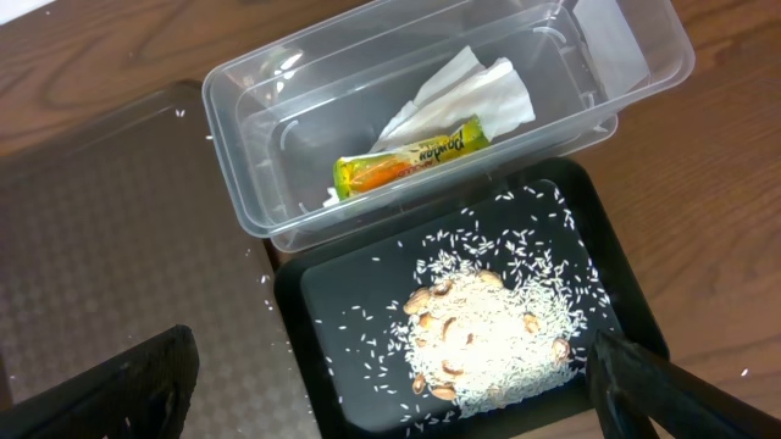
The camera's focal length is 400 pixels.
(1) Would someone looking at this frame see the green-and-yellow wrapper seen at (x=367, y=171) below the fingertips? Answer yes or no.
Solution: No.
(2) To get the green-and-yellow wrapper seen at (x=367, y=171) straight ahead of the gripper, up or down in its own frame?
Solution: Down.
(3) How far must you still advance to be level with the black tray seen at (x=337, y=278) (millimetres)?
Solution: About 229 mm.
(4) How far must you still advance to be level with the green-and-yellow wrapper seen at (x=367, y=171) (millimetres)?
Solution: About 244 mm.
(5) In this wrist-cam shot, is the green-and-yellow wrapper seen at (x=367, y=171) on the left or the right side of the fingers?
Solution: Left.
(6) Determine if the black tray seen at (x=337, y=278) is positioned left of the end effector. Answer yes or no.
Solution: Yes.
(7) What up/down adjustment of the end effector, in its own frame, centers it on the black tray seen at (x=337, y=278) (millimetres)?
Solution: Down: 126 mm.
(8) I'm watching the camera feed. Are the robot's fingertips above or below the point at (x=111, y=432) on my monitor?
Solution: Above.
